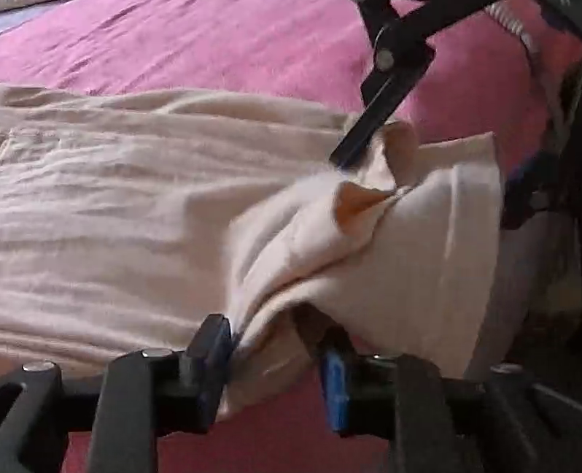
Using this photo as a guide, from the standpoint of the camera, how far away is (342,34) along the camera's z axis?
0.346 meters

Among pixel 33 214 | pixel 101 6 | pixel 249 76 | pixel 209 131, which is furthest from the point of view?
pixel 101 6

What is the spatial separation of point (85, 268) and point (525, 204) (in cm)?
14.7

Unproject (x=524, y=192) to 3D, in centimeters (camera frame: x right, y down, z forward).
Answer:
(7.4, -1.3, 15.9)

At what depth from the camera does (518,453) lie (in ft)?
0.230

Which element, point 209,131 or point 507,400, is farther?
point 209,131

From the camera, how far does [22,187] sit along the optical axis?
21.8 centimetres

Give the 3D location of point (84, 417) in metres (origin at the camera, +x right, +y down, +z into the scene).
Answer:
(-0.037, 0.033, 0.089)

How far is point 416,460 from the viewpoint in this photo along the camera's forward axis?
0.069 m

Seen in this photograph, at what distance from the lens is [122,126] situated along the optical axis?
0.246 meters

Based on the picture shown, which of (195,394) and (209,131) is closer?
(195,394)

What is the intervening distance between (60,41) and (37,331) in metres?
0.416

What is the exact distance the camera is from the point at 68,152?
0.234 metres

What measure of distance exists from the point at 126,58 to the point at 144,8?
15.1cm

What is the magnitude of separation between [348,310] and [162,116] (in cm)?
15.3

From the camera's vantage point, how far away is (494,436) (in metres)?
0.079

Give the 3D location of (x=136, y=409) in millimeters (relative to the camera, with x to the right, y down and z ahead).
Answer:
(-25, 29, 84)

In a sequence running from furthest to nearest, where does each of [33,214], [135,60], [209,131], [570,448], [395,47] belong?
[135,60]
[209,131]
[33,214]
[395,47]
[570,448]

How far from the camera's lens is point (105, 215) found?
193 mm

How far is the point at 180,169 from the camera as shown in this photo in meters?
0.215

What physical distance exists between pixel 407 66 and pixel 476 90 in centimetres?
15.1

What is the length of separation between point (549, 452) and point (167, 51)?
39.1cm

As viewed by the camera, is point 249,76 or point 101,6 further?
point 101,6
